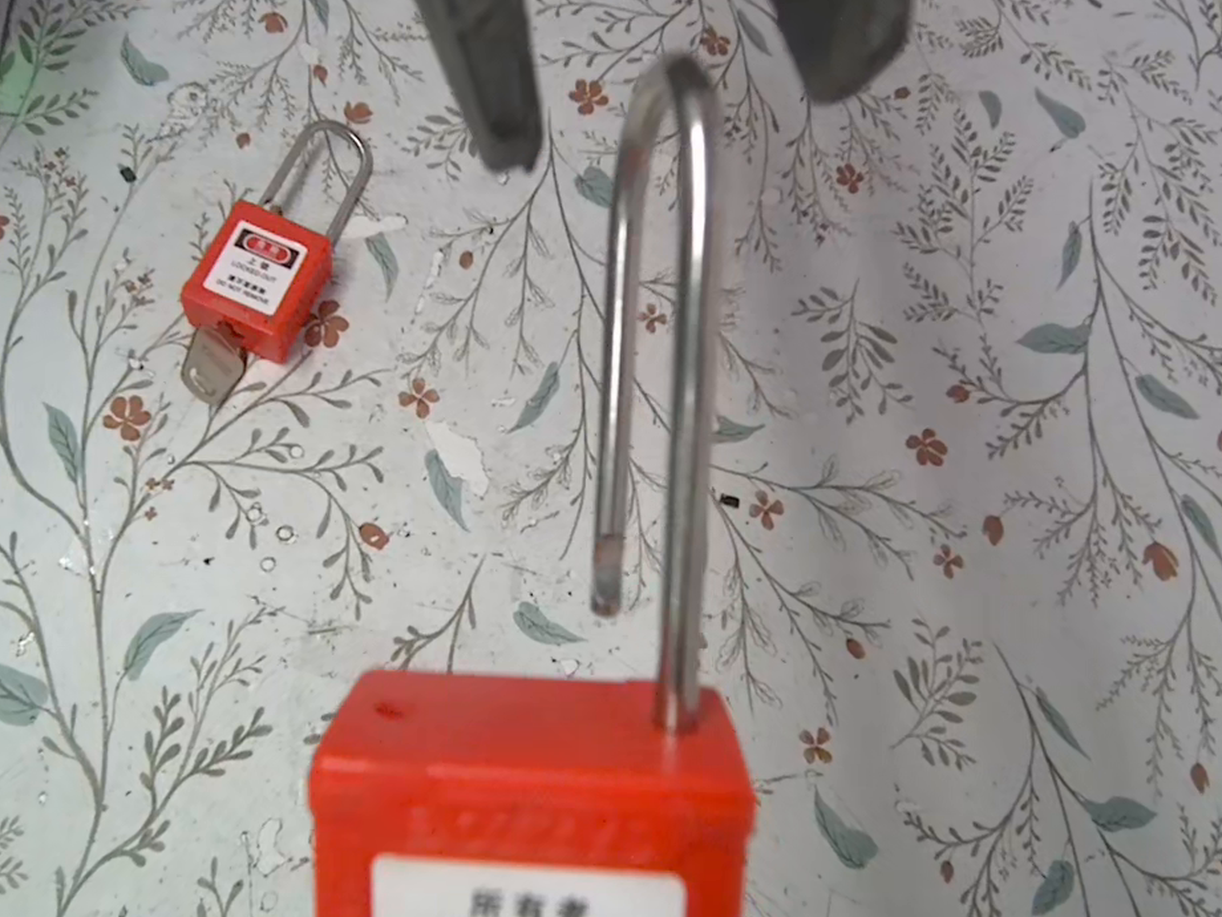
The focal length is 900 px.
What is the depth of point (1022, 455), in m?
0.377
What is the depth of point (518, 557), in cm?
32.5
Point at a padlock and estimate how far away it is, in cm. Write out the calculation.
Position in the image: (262, 270)
Edges: (216, 234), (324, 288)
Apparent span = sqrt((324 - 216)**2 + (288 - 234)**2) = 121 px
Actual span ~ 4.4 cm
Distance from the camera = focal length * actual span / apparent span = 900 * 4.4 / 121 = 32.7 cm
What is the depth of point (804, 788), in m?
0.313
